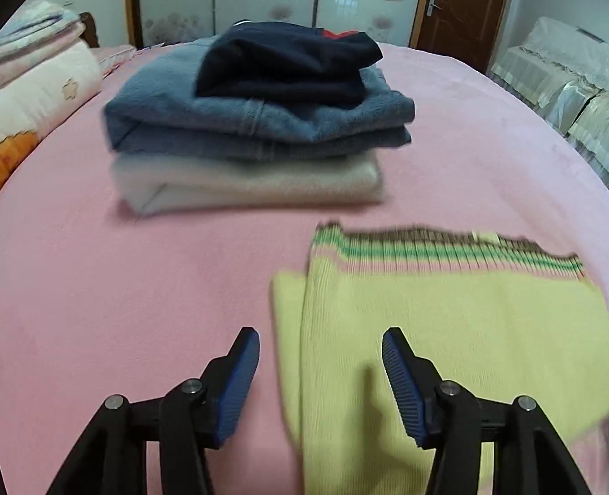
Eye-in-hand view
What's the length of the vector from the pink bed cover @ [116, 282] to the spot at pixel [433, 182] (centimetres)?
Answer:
33.3
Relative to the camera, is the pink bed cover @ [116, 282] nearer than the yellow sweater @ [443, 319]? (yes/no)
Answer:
No
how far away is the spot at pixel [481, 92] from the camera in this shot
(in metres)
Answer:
0.651
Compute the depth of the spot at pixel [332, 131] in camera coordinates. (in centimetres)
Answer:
20.0
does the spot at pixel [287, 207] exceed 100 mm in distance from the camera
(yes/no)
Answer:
Yes
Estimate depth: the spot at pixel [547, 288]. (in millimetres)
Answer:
184
